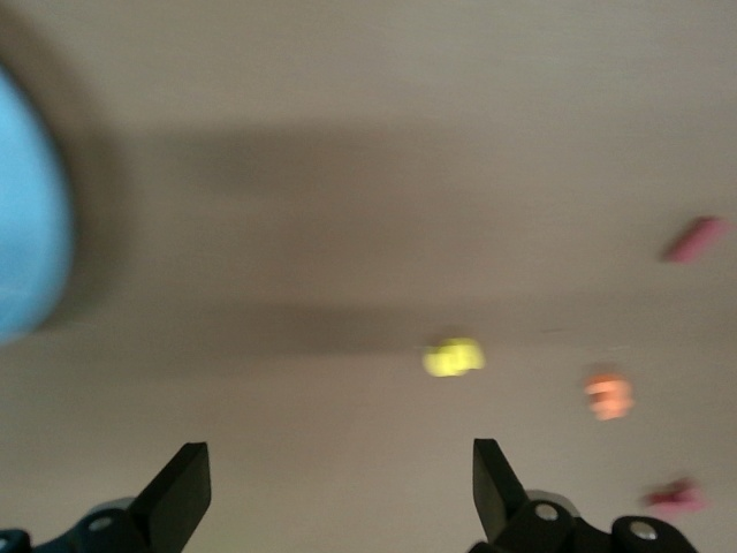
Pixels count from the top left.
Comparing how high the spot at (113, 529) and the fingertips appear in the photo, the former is lower.
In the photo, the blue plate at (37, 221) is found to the left of the gripper.
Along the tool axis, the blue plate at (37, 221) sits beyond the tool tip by 7cm.
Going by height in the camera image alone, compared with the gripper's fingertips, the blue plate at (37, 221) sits higher.
